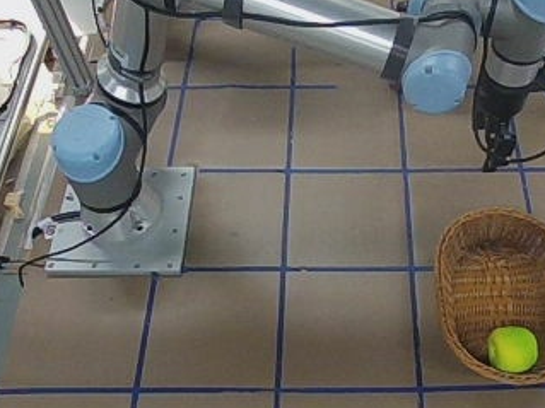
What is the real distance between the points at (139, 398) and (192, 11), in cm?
62.0
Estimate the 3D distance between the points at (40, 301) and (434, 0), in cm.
84.8
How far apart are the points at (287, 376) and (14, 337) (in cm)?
49.4
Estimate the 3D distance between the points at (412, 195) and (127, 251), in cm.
56.4
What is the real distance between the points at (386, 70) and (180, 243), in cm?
59.7
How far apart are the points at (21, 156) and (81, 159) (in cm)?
159.3
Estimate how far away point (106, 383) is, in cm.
107.2
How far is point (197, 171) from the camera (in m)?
1.298
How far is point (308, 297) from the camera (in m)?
1.154
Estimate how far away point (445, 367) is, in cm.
108.3
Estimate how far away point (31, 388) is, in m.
1.064
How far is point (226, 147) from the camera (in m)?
1.339
